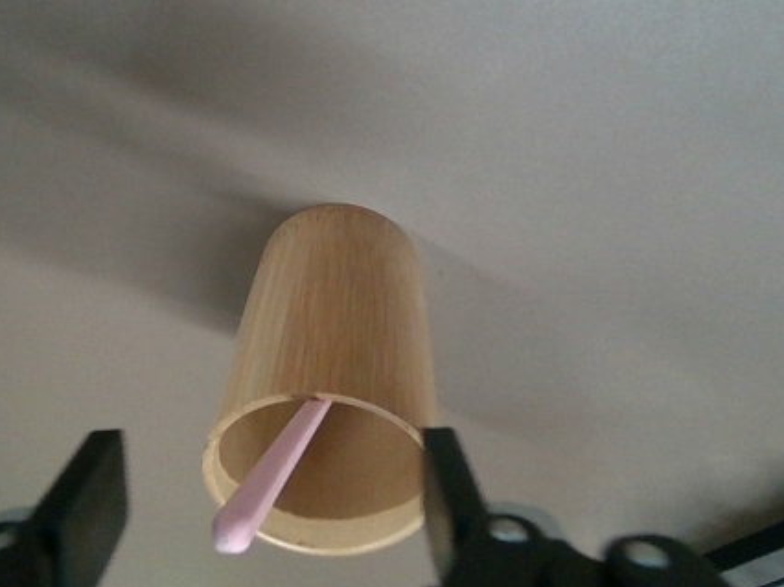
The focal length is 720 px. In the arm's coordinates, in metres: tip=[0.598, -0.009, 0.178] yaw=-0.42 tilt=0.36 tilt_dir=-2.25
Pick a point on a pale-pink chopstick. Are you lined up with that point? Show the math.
Pale-pink chopstick: at (240, 517)
Going straight down, the gripper lands at: (273, 453)
Offset right in the image ≈ -0.002 m
Offset up in the image ≈ 0.009 m (as if seen from straight overhead; perspective puts the point's pixel below the landing spot)
Image right, in the arm's axes = (cos(yaw), sin(yaw)) = (cos(-0.42), sin(-0.42)) = (0.913, -0.408)
Image up, in the arm's axes = (-sin(yaw), cos(yaw)) = (0.408, 0.913)
Move = offset right × image right + offset up × image up = -0.002 × (0.913, -0.408) + 0.009 × (0.408, 0.913) = (0.002, 0.009) m
Goal = tip + move = (0.598, -0.009) + (0.002, 0.009) = (0.600, 0.000) m
Distance to move = √(0.002² + 0.009²) = 0.009 m
Lined up (within 0.02 m)? 0.009 < 0.02, so yes
